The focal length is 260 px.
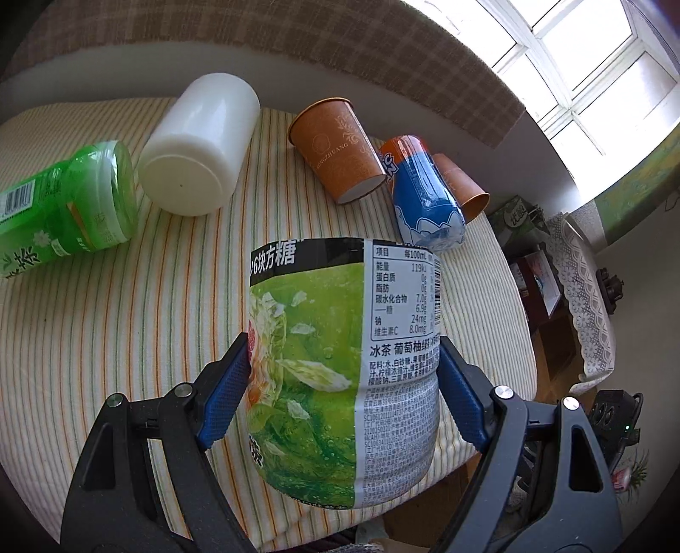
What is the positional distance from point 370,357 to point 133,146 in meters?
0.25

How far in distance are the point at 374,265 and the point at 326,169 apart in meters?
0.16

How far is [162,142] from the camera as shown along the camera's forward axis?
0.356ft

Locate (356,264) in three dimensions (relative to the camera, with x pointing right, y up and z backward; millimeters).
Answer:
(4, 1, -75)

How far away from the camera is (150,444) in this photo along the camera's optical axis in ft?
0.31

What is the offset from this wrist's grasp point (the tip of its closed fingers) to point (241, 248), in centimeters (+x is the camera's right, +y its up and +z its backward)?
(-7.1, 5.0, -4.7)

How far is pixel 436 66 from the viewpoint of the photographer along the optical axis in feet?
0.90

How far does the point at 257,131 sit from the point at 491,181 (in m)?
0.57

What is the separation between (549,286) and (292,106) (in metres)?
0.95

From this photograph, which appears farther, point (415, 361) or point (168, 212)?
point (168, 212)

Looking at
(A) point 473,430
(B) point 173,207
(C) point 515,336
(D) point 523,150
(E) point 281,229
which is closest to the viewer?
(A) point 473,430

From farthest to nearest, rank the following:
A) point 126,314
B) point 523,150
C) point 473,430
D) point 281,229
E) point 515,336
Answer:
point 523,150, point 515,336, point 281,229, point 126,314, point 473,430

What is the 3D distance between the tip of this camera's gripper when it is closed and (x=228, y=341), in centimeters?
7.1

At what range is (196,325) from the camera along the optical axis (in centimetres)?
14.1

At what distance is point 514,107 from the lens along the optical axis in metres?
0.34

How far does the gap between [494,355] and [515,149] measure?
0.47 metres

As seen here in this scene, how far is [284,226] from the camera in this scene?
0.20 meters

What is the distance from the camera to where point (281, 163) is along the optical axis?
23.3 centimetres

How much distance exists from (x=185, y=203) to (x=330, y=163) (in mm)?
121

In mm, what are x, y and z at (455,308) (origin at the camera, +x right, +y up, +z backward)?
(124, -42, -261)

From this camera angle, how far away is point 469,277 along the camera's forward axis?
0.979 feet

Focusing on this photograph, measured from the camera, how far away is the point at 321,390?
0.231ft

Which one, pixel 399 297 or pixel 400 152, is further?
pixel 400 152

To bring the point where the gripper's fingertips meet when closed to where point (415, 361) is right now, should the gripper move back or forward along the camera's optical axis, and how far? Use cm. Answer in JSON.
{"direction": "back", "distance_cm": 5.3}

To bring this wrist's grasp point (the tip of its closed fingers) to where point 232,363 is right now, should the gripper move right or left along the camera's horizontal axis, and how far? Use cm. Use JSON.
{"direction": "left", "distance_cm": 4.0}

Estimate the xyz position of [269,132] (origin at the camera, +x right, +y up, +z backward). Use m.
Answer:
(-0.076, 0.146, -0.245)
